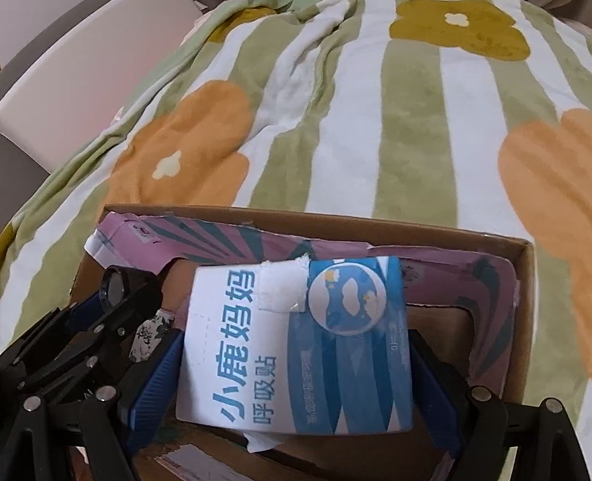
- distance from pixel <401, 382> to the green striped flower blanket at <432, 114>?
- 282 mm.
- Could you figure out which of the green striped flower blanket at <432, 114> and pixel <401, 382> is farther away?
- The green striped flower blanket at <432, 114>.
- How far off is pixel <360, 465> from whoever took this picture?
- 148 mm.
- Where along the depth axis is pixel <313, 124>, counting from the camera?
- 321 mm.
